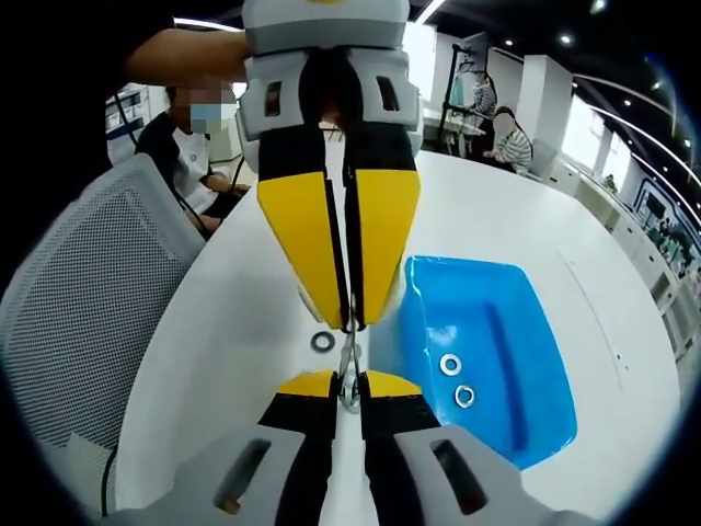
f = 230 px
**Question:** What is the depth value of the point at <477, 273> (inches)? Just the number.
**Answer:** 7.3

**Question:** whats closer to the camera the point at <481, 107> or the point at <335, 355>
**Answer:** point at <335, 355>

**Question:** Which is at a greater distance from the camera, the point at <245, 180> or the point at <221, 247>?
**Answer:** point at <245, 180>

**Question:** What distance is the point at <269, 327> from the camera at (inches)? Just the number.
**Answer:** 7.3

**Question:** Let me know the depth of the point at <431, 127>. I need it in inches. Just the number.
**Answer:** 74.1

